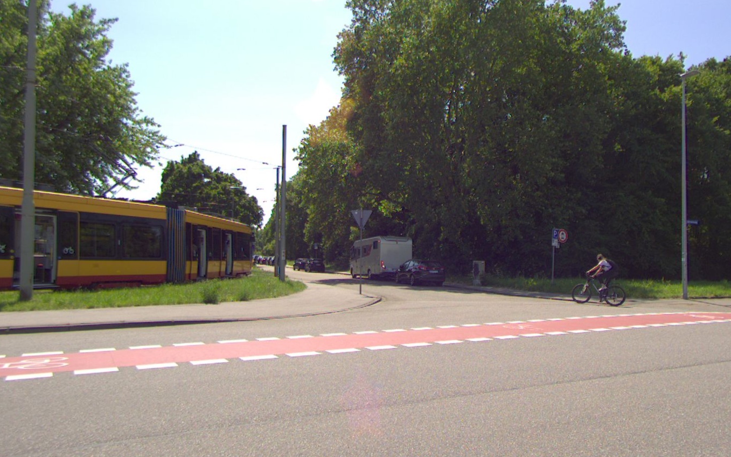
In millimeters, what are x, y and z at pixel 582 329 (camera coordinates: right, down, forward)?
(4365, 1962, 10636)

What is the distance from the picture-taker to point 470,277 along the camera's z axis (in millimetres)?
29352

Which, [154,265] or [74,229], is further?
[154,265]

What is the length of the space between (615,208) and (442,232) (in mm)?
10799

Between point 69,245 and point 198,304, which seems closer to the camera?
point 198,304

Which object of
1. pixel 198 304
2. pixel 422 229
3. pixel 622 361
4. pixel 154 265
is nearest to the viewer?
pixel 622 361

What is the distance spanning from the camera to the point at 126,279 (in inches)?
774

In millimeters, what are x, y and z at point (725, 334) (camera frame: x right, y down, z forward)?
(7026, 1986, 10316)

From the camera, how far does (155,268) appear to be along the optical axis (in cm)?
2084

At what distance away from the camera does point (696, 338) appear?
964cm

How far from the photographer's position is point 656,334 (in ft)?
33.2

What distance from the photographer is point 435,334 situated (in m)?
9.62

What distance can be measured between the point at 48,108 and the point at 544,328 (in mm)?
35364

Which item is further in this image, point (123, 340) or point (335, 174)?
point (335, 174)

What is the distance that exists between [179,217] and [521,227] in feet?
69.6

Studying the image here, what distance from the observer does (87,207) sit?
1841 centimetres

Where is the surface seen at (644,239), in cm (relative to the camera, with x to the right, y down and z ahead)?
(1748, 68, 3333)

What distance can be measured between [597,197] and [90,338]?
3318 centimetres

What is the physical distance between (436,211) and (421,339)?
2683cm

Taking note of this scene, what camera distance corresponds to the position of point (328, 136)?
35628 mm

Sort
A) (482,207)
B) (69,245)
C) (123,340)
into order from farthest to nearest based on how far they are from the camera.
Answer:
(482,207) > (69,245) > (123,340)

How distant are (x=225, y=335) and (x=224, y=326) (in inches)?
46.0

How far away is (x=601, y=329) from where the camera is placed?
35.0 ft
